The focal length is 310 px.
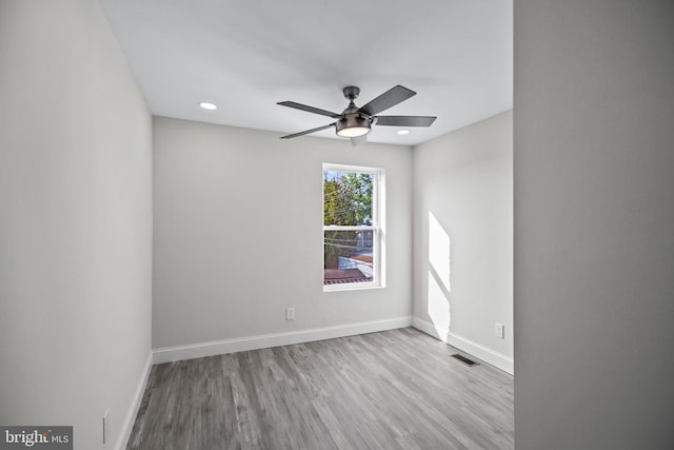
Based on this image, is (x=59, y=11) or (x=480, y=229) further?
(x=480, y=229)

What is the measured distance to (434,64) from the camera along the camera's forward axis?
2.26m

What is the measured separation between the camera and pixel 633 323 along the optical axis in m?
0.82

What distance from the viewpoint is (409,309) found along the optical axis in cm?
456

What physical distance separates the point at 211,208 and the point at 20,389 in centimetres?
276

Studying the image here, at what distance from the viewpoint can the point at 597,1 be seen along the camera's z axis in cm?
91

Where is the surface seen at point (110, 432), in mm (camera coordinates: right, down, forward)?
(-1243, 1137, 1722)

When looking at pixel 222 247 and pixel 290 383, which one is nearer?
pixel 290 383

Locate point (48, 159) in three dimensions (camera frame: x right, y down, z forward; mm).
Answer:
(-961, -218, 1049)

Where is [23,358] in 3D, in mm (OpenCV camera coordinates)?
(-875, 373, 877)

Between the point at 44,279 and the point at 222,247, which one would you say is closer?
the point at 44,279

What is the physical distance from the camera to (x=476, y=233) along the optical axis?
3492 mm

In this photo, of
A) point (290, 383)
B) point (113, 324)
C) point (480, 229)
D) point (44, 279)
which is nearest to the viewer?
point (44, 279)

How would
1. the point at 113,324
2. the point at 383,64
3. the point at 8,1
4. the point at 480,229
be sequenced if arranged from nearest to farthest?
1. the point at 8,1
2. the point at 113,324
3. the point at 383,64
4. the point at 480,229

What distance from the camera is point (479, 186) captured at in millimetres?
3463

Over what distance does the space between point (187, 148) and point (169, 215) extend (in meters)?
0.76

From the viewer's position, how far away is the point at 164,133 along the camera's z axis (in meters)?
3.32

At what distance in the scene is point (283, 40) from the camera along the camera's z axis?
1.94 m

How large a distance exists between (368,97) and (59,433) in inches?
110

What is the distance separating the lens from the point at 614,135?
0.87 meters

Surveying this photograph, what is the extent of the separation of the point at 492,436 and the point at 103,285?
2589 mm

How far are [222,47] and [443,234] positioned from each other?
312 cm

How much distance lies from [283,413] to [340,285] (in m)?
1.98
